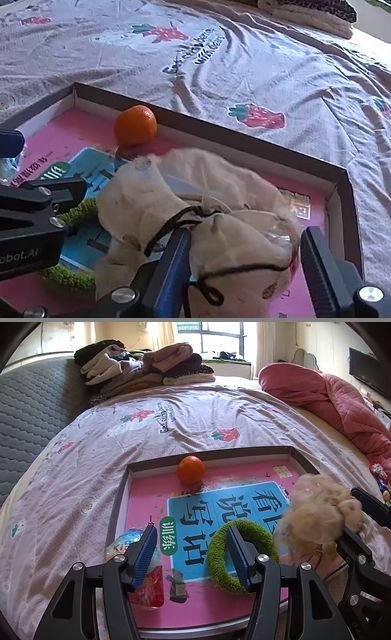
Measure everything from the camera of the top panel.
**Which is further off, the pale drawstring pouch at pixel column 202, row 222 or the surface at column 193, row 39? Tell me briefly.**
Farther: the surface at column 193, row 39

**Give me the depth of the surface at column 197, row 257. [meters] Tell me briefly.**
Looks like 0.109 meters.

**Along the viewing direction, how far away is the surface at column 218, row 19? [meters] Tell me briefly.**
About 0.720 meters from the camera.

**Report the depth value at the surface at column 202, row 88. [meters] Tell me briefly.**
I'd say 0.410 meters.

